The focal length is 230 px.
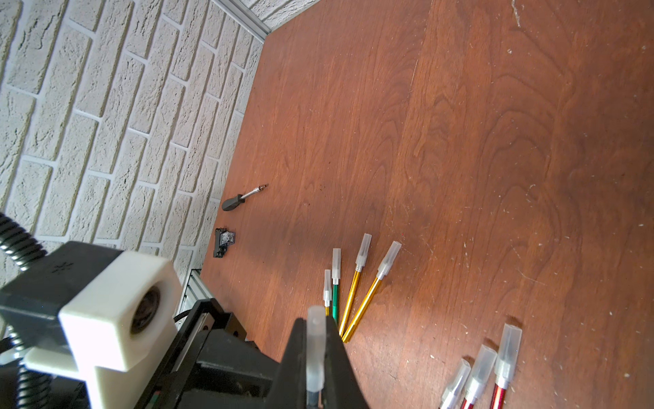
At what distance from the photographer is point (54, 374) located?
0.093 meters

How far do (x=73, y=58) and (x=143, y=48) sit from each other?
5.25 inches

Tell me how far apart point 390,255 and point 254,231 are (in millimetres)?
323

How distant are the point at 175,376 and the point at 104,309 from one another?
75mm

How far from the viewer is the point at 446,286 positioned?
0.237 m

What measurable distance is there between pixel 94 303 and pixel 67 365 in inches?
1.09

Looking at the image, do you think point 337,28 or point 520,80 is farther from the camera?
point 337,28

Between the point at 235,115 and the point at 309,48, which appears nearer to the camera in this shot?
the point at 309,48

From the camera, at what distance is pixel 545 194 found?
0.200 m

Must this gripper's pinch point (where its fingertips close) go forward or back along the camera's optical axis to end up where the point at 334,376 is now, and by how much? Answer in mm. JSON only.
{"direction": "back", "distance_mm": 30}

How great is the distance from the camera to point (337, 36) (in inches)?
17.72

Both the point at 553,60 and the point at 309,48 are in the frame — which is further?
the point at 309,48

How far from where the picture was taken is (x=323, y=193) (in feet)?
1.266

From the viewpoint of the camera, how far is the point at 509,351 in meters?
0.189

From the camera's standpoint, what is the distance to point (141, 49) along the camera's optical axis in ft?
1.777

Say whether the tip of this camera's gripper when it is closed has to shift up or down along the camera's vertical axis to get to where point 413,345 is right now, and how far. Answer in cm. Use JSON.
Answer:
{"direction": "down", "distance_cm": 9.5}

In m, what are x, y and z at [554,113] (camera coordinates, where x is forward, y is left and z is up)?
(0.208, -0.217, 0.074)

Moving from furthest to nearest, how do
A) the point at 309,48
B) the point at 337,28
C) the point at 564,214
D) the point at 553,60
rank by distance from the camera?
the point at 309,48 > the point at 337,28 > the point at 553,60 > the point at 564,214

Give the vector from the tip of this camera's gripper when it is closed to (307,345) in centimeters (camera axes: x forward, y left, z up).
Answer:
(-2.2, 0.3, 0.8)

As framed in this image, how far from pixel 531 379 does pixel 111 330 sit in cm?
28.4

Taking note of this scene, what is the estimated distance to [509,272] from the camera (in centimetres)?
20.6

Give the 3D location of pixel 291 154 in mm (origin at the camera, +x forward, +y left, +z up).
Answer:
(475, 51, 89)

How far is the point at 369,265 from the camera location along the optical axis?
0.987ft

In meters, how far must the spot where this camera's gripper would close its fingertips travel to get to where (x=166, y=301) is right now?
0.080

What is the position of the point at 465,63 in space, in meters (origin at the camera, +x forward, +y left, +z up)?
(0.271, -0.177, 0.151)

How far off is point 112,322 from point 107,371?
1.33 inches

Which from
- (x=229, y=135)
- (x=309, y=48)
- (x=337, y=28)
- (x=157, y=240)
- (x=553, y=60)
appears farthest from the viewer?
(x=229, y=135)
